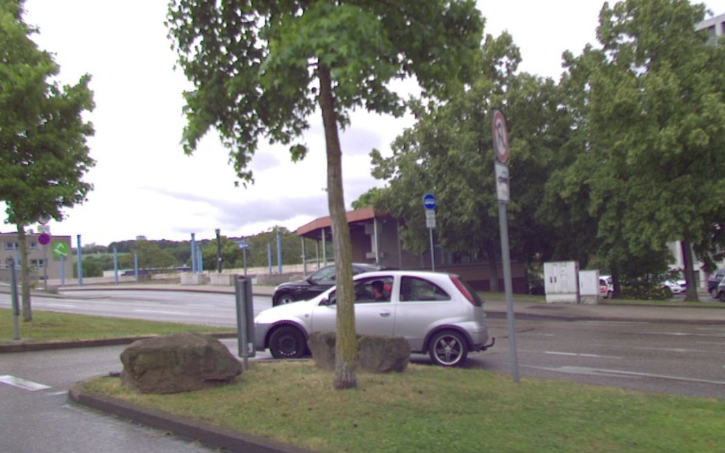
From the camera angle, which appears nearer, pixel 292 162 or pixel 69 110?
pixel 292 162

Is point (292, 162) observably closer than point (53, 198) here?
Yes

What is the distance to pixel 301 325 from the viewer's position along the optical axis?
10.4 m

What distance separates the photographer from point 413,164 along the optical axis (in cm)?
2954

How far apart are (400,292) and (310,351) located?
1640mm

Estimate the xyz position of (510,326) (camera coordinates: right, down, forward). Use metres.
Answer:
(1.72, 1.13, 8.04)

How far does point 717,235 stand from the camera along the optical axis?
86.1ft

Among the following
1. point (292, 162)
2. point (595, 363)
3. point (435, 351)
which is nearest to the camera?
point (292, 162)

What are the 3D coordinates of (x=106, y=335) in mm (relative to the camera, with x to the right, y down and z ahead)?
(-5455, 2254, 14759)

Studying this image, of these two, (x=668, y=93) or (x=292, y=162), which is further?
(x=668, y=93)

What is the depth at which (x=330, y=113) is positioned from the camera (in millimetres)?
8550

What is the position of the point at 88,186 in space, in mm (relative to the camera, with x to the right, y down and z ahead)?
(-6459, -918, 16458)

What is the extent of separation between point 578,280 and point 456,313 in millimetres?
15131

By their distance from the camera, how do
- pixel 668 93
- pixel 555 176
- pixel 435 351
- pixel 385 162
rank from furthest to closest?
pixel 385 162 → pixel 555 176 → pixel 668 93 → pixel 435 351

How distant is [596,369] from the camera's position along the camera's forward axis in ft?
32.3

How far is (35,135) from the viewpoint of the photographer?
51.9 feet

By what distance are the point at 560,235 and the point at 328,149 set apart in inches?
973

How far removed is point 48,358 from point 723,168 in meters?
21.4

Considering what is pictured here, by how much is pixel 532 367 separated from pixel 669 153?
1341 centimetres

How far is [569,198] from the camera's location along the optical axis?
24.5 meters

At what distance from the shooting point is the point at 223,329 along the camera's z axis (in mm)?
16612

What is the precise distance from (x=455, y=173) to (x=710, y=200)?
8.58 meters

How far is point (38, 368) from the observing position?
10326 mm
